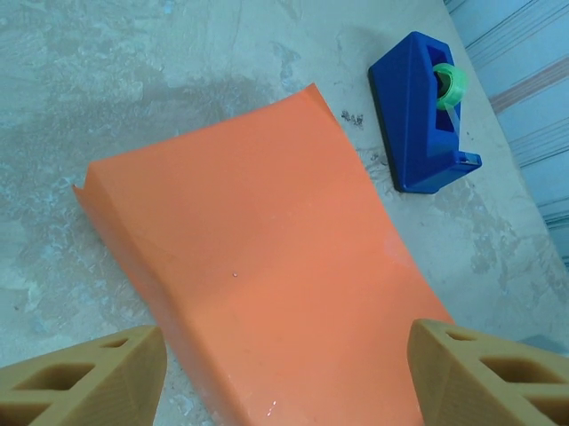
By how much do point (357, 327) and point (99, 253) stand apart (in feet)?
0.514

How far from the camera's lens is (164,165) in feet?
0.542

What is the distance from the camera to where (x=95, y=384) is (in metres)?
0.063

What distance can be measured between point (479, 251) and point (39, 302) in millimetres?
426

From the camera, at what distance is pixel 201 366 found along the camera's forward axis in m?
0.162

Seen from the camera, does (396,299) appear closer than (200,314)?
No

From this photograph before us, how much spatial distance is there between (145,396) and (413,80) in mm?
353

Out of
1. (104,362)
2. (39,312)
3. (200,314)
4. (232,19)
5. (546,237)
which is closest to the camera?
(104,362)

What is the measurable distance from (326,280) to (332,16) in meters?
0.330

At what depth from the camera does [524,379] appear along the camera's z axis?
0.232 feet

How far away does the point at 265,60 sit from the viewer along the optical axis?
319mm

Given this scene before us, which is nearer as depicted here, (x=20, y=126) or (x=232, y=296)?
(x=232, y=296)

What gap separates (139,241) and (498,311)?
404mm

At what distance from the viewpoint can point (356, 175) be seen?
0.228 meters

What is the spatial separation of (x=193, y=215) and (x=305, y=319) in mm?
78

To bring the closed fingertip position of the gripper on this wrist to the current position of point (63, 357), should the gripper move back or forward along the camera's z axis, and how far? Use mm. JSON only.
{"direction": "back", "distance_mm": 20}

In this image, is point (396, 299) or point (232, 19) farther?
point (232, 19)

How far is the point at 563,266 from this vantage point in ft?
1.651

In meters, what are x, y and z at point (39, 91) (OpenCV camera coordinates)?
(-0.151, -0.074, 0.214)

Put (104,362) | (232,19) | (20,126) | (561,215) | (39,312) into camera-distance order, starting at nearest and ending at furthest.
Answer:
(104,362) < (39,312) < (20,126) < (232,19) < (561,215)

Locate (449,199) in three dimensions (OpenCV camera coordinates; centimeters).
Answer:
(19.8, -1.3, 40.5)

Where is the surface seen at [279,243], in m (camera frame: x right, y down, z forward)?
(-0.001, 0.017, 0.184)

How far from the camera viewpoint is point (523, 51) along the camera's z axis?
22.03 inches

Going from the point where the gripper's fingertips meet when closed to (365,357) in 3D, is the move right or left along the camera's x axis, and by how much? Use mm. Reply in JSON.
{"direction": "right", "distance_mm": 46}

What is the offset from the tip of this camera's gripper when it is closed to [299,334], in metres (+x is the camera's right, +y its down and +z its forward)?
(0.008, 0.028, 0.081)

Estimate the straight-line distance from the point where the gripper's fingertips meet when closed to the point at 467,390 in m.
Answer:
0.045

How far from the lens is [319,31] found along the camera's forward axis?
373 mm
